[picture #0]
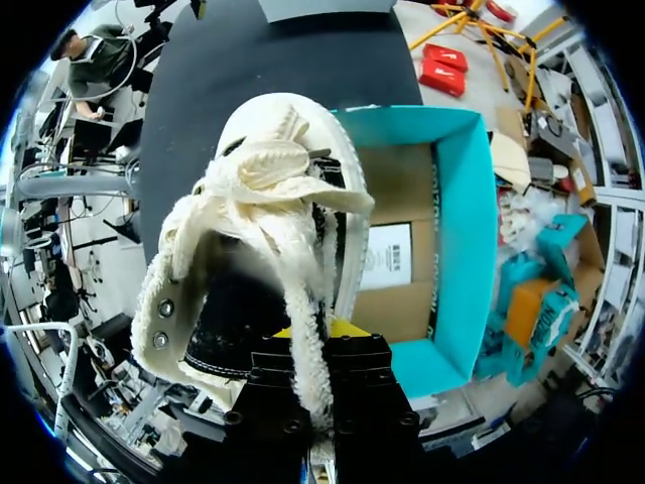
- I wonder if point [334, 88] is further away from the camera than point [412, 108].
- yes
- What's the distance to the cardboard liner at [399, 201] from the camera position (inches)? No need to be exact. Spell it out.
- fourteen inches
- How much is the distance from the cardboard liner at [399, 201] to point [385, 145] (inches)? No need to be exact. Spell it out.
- four inches
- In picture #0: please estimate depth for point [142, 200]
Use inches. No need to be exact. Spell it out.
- sixteen inches
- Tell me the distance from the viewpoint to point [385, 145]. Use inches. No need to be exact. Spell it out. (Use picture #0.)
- thirteen inches
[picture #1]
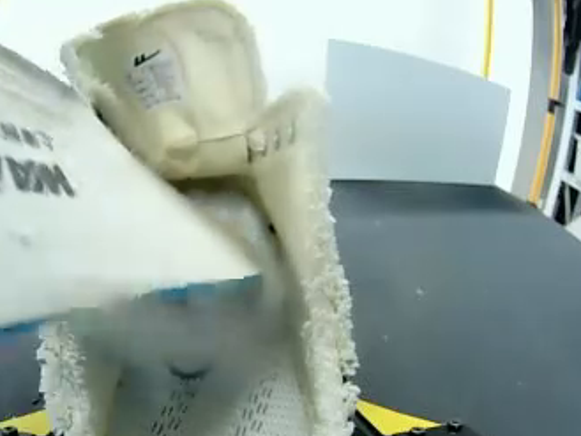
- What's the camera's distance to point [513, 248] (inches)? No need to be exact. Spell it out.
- eleven inches
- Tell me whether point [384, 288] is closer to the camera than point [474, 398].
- no
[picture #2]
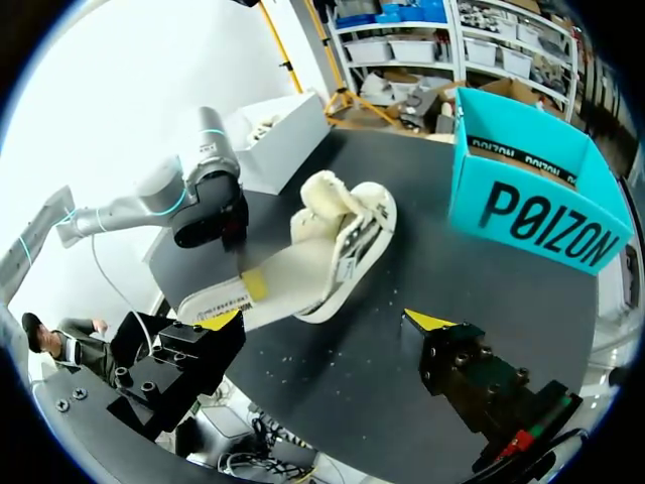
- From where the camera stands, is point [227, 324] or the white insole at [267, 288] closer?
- point [227, 324]
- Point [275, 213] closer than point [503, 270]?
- no
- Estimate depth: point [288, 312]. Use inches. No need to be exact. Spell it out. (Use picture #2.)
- ten inches
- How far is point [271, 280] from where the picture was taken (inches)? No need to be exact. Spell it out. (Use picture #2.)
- ten inches
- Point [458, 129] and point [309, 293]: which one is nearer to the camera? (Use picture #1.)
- point [309, 293]
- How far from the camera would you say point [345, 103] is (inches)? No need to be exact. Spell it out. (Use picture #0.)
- thirteen inches
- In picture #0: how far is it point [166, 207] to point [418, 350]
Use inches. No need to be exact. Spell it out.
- twenty-four inches
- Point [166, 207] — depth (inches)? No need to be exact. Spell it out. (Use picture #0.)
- fifteen inches
